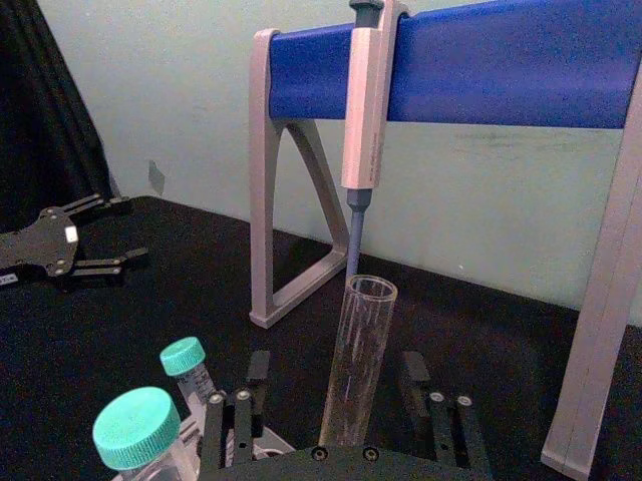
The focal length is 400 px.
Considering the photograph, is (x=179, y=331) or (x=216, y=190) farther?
(x=216, y=190)

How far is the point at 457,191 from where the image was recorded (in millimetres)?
407

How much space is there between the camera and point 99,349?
41.2 centimetres

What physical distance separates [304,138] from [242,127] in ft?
0.71

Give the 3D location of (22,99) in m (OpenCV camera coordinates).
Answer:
(-0.634, -0.303, 0.838)

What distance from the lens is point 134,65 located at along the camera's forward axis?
680 mm

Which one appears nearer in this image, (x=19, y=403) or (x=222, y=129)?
(x=19, y=403)

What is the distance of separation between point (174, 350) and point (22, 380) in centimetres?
28.5

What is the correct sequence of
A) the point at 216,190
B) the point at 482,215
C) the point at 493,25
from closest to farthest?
the point at 493,25, the point at 482,215, the point at 216,190

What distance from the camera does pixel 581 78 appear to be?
0.20 metres

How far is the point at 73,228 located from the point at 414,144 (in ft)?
1.11

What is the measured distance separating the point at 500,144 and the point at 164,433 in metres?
0.35

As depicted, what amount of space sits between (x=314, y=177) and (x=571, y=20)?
0.906 ft

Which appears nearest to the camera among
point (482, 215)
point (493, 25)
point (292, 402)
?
point (493, 25)

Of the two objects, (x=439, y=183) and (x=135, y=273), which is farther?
(x=135, y=273)

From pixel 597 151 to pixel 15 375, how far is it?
57.2 cm

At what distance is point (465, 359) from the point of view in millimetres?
342

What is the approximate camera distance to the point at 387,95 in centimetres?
26.4

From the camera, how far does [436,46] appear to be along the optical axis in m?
0.24

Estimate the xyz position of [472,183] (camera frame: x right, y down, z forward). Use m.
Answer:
(0.154, -0.057, 0.393)

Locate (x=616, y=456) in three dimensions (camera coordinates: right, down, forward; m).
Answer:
(0.193, 0.140, 0.255)

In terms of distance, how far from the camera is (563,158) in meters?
0.33

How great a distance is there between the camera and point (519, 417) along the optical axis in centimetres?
28.7
